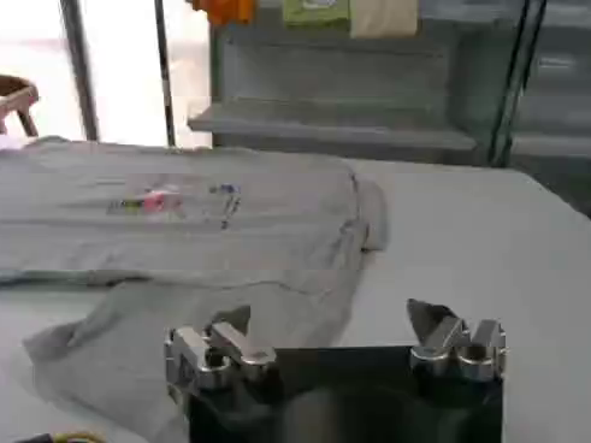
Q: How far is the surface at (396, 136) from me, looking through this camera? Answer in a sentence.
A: Judging by eye, the surface at (396, 136) is 1.23 meters from the camera.
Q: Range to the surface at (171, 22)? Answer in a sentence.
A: Along the camera's viewing axis, the surface at (171, 22) is 1.72 meters out.
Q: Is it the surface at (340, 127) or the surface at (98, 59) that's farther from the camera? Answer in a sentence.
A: When the surface at (340, 127) and the surface at (98, 59) are compared by camera distance, the farther is the surface at (98, 59).
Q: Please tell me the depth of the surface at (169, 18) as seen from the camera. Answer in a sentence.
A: Seen from the camera, the surface at (169, 18) lies at a depth of 1.71 meters.
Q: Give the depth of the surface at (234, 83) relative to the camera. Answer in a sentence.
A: The distance from the camera to the surface at (234, 83) is 1.58 meters.
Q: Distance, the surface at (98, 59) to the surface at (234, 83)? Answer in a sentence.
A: Taking depth into account, the surface at (98, 59) and the surface at (234, 83) are 0.73 meters apart.
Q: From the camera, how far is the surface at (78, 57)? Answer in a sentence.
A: Looking through the camera, the surface at (78, 57) is about 1.85 meters away.
